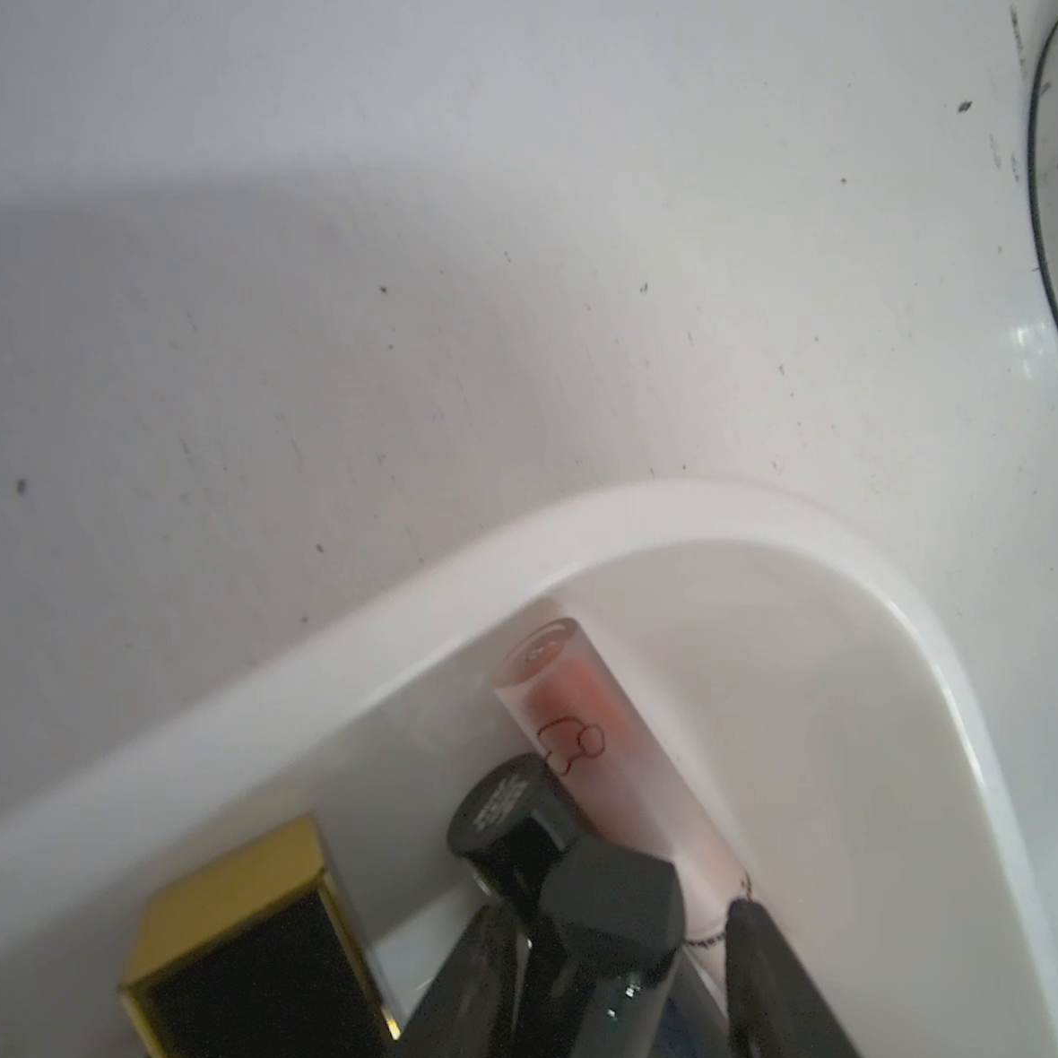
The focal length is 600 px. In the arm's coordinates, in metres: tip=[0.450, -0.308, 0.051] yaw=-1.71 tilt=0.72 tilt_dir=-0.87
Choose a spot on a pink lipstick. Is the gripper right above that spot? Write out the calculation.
Pink lipstick: pixel (573, 736)
Spot straight below the gripper: (593, 919)
Gap right in the image ≈ 0.000 m
Gap up in the image ≈ 0.025 m
Image right, in the arm's axes = (cos(yaw), sin(yaw)) = (cos(-1.71), sin(-1.71)) = (-0.139, -0.990)
Image up, in the arm's axes = (-sin(yaw), cos(yaw)) = (0.990, -0.139)
Move = gap right × image right + gap up × image up = 0.000 × (-0.139, -0.990) + 0.025 × (0.990, -0.139) = (0.025, -0.003) m
New position = tip + move = (0.450, -0.308) + (0.025, -0.003) = (0.475, -0.311) m
Distance to move = √(0.025² + (-0.003)²) = 0.025 m
Lined up (within 0.02 m)? 0.025 ≥ 0.02, so no
